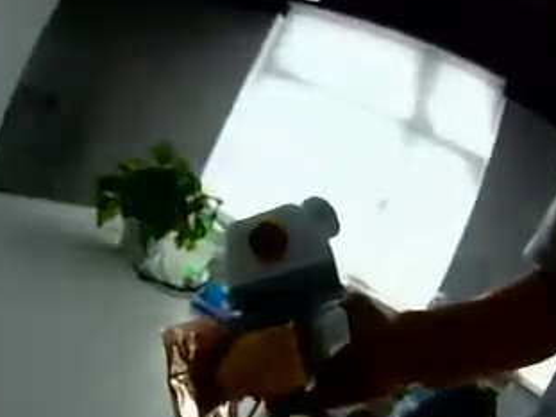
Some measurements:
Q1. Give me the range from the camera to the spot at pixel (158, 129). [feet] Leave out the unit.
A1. 9.0

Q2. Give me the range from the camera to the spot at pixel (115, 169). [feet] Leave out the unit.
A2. 9.1

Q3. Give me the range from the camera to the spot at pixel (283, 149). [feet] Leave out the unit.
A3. 8.5

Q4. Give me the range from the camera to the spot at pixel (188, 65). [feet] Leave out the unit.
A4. 9.1

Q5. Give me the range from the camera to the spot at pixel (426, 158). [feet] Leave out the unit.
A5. 7.8

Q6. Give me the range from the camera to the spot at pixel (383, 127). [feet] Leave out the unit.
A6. 8.1

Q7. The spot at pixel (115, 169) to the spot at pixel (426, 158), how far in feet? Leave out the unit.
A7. 7.4

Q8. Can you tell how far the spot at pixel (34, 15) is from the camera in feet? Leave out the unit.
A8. 7.5

